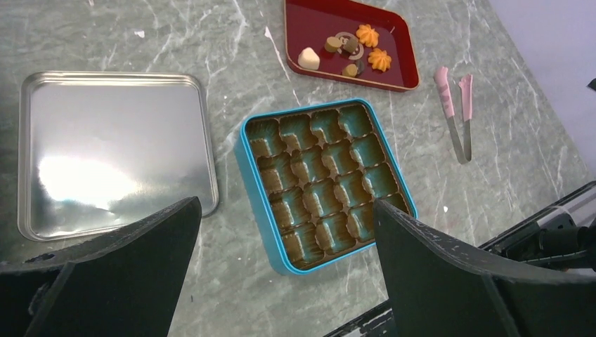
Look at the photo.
**Question:** To separate the silver tin lid from the gripper, is it good advice to move the silver tin lid toward the camera image's right?
**Answer:** No

**Question:** Would the silver tin lid survive a crop that discards the right half of the image?
**Answer:** Yes

